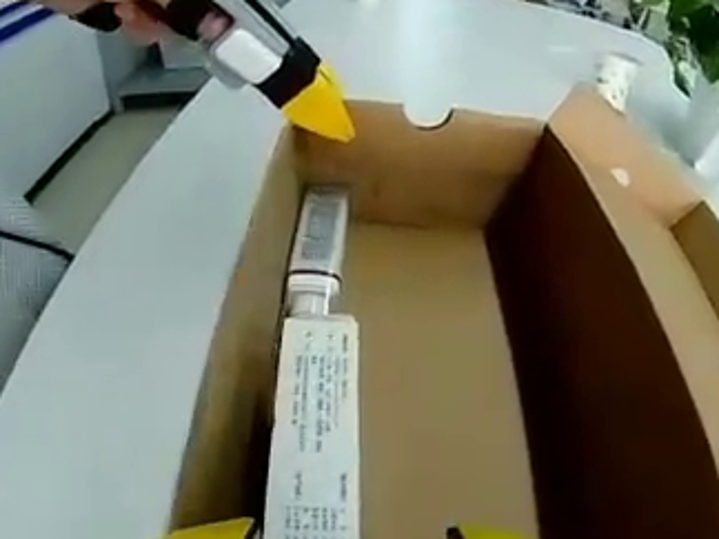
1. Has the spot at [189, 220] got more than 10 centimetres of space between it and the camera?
Yes
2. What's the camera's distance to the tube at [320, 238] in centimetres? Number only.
25.8
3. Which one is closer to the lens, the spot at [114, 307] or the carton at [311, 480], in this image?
carton at [311, 480]
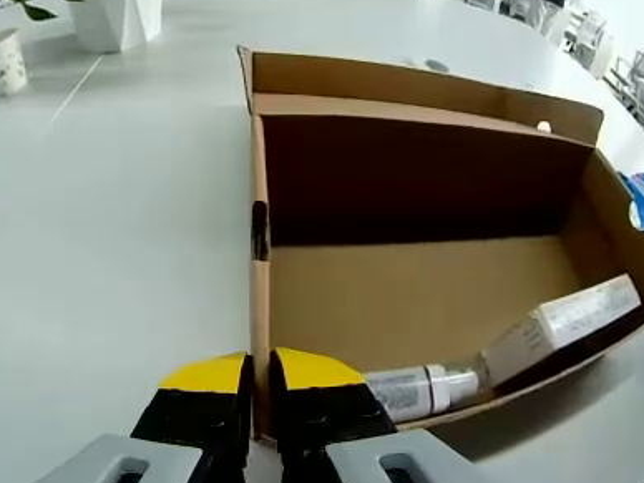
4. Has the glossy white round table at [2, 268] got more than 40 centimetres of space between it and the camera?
No
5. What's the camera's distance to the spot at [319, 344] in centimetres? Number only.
19.8
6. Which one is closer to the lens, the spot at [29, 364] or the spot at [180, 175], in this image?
spot at [29, 364]
